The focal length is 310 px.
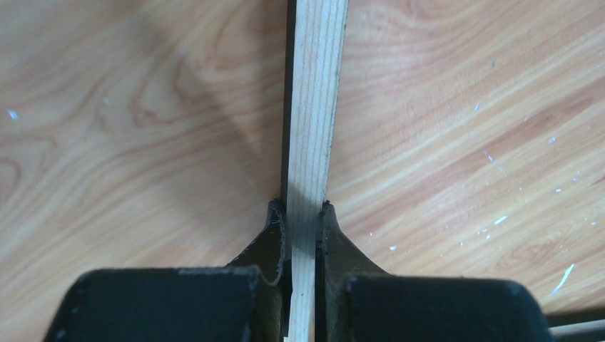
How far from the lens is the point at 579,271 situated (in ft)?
0.779

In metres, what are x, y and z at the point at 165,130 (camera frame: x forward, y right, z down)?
(0.123, -0.057, -0.017)

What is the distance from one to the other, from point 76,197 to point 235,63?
0.089m

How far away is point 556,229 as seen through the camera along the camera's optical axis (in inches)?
8.05

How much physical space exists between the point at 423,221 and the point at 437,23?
104 millimetres

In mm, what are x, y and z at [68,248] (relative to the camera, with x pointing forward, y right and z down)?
(141, -111, 34)

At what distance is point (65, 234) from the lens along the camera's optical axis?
0.450 ft

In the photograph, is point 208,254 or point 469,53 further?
point 208,254

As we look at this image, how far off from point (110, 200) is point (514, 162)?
0.202m

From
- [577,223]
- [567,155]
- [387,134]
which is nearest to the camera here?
[387,134]

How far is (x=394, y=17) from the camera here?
118 millimetres

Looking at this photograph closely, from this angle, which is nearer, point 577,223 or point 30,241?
point 30,241

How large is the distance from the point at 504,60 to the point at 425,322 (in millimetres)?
145

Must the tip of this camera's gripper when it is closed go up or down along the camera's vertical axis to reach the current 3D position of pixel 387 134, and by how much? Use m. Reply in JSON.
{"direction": "up", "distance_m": 0.036}

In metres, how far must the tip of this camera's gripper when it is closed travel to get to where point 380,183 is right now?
0.041

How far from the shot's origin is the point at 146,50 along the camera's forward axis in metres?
0.108

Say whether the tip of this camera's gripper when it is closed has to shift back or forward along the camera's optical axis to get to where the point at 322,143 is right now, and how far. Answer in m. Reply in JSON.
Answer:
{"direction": "back", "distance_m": 0.040}

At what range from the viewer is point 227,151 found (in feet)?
0.434

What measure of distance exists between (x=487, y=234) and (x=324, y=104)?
0.504 ft

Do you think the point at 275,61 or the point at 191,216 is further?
the point at 191,216

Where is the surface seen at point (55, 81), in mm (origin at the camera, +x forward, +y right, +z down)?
(107, -89, -32)

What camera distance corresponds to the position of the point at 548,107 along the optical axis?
0.502 feet

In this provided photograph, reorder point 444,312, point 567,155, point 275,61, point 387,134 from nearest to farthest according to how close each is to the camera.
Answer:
point 444,312
point 275,61
point 387,134
point 567,155

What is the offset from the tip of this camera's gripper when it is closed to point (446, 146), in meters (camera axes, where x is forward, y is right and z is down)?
(0.004, 0.071, -0.031)

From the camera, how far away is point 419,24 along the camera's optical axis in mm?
121

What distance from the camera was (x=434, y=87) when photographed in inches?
5.34
